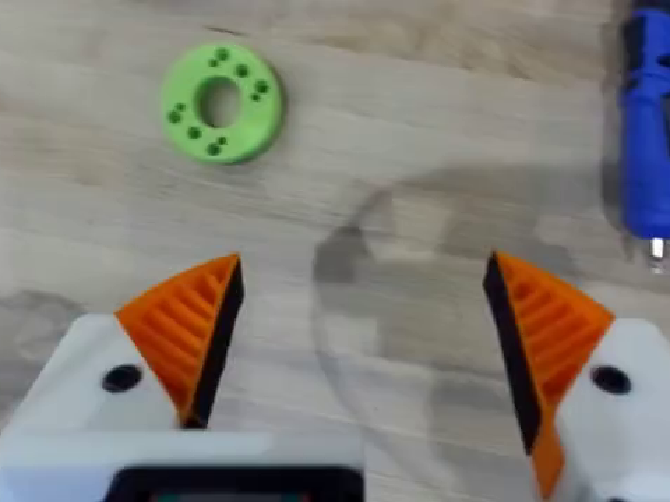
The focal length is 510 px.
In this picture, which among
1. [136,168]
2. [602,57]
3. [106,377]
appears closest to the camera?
[106,377]

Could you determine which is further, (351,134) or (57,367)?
(351,134)

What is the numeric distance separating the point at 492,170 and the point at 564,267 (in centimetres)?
9.0

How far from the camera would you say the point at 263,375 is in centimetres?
40.9

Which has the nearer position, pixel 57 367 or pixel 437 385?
pixel 57 367

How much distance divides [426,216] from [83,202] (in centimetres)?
27.3

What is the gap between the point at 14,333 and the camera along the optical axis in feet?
1.419

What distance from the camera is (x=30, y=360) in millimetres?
433

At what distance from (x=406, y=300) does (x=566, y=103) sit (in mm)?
186

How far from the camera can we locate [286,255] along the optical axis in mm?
399

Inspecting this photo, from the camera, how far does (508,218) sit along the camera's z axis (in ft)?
1.233

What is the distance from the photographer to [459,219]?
38.0 centimetres

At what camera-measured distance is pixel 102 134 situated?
0.410 metres

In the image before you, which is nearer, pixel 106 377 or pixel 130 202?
pixel 106 377

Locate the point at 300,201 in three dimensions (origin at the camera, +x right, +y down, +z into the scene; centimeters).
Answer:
(-2.6, -3.8, 39.4)

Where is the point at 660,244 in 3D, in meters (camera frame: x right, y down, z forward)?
(0.225, -0.004, 0.343)

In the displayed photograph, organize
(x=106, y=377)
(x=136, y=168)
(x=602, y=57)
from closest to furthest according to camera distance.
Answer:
(x=106, y=377) → (x=602, y=57) → (x=136, y=168)

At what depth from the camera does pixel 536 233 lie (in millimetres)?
374

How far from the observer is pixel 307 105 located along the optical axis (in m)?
0.388

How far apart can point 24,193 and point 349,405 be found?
0.312 metres

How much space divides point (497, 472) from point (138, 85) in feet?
1.349

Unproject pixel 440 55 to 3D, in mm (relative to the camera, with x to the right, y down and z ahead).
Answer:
(78, -145, 373)

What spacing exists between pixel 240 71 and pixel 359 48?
90mm
